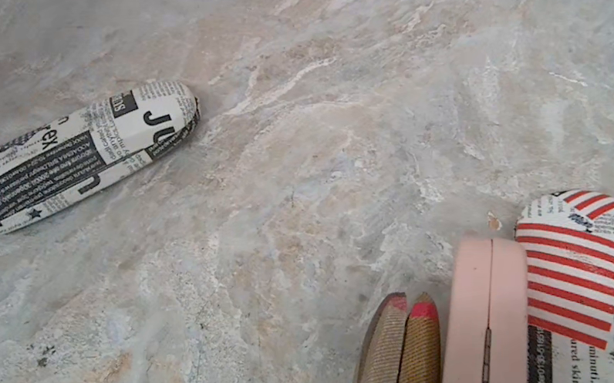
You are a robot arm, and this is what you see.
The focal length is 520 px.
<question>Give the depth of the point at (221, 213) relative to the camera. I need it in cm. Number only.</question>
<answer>34.5</answer>
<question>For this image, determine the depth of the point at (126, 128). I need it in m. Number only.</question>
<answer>0.350</answer>
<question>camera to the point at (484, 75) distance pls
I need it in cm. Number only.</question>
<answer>36.3</answer>
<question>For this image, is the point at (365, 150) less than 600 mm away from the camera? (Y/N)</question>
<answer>Y</answer>
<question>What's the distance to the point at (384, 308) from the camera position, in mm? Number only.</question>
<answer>223</answer>
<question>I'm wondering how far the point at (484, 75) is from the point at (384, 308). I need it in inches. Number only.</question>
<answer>8.3</answer>
